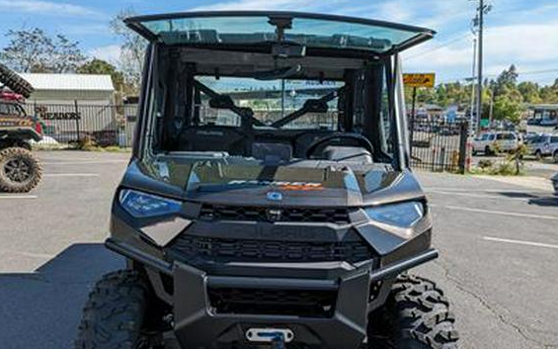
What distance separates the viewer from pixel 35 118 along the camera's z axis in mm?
10848

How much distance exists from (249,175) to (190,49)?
154cm

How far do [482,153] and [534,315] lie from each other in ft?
109

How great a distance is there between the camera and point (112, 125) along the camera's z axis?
28.8m

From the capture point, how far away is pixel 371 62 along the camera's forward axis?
398 centimetres

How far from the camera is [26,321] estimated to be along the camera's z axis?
4.06 meters

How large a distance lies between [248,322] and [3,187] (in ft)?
30.4

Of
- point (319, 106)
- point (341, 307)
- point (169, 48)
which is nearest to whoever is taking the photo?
point (341, 307)

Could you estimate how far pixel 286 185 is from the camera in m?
2.49

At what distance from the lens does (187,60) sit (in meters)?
3.95

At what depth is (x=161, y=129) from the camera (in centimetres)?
373

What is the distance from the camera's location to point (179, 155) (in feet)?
11.1

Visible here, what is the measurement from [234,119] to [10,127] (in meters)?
7.60

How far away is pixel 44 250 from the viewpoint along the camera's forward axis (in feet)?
20.1

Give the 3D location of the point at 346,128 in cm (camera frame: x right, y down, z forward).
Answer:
(56, -39, 439)

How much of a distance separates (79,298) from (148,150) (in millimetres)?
1961

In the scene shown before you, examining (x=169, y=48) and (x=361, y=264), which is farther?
(x=169, y=48)

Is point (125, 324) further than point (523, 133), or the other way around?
point (523, 133)

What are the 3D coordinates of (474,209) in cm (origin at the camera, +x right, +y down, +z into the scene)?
(379, 67, 1016)

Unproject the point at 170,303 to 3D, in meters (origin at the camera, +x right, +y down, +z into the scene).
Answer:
(-0.50, 0.59, 2.42)

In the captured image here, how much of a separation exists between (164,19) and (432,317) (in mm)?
2159

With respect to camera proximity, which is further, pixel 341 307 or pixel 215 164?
pixel 215 164

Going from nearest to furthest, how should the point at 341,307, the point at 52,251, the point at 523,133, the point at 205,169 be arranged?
the point at 341,307
the point at 205,169
the point at 52,251
the point at 523,133
